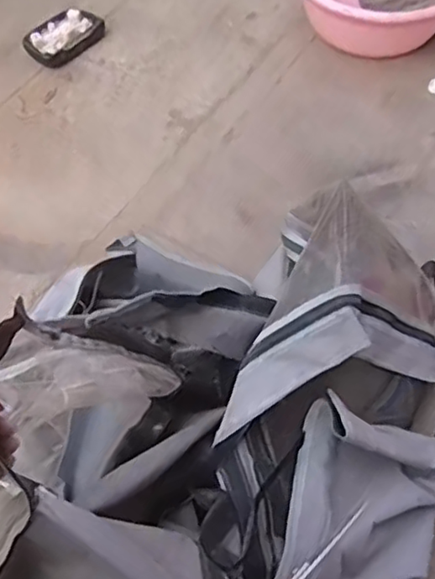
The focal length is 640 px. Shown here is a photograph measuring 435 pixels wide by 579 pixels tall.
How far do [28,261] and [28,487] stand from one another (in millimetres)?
604

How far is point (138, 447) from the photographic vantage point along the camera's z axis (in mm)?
631

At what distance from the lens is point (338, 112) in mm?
1226

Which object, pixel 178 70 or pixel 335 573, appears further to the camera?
pixel 178 70

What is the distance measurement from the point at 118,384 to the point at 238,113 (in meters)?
0.794

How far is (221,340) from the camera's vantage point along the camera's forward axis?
0.672 meters

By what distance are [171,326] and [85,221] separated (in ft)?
1.556

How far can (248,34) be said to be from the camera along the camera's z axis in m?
1.386

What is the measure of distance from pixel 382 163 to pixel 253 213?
0.780 feet

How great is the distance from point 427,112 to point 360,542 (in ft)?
2.826

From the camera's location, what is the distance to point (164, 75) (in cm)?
130.9

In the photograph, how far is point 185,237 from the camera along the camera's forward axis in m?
1.052

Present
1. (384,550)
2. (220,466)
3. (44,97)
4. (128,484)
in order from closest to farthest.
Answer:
(128,484) → (220,466) → (384,550) → (44,97)

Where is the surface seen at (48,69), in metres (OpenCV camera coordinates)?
(-0.344, -0.447, 1.314)

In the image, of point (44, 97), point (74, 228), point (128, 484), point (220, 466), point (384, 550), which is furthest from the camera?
point (44, 97)

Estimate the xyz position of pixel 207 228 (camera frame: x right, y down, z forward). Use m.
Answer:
(-0.017, -0.101, 1.071)

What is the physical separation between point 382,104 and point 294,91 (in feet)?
0.558

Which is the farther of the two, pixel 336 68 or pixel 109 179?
pixel 336 68

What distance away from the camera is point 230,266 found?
102.3 centimetres

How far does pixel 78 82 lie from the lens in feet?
4.225

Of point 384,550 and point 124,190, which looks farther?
point 124,190

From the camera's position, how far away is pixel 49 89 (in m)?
1.280

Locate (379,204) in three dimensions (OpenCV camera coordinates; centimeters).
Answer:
(27.3, -14.3, 109.5)
